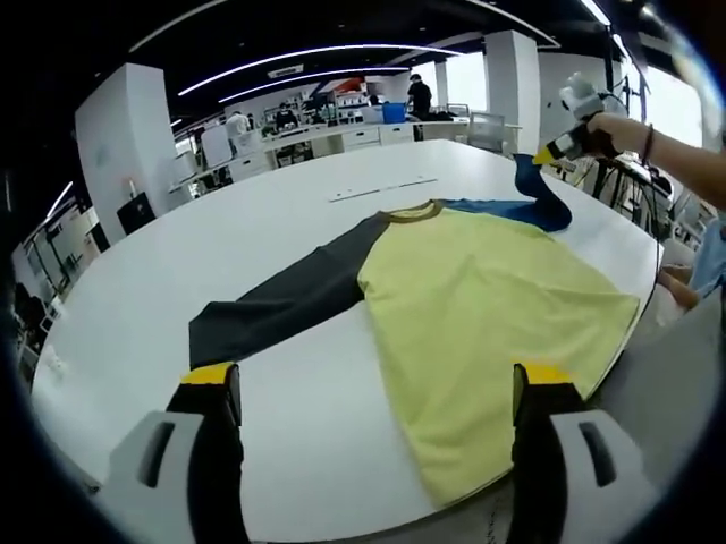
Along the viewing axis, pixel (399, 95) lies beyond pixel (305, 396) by 479.7 cm.
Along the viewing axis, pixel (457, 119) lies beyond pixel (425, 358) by 235.6 cm.
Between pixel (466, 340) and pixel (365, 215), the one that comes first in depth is pixel (466, 340).
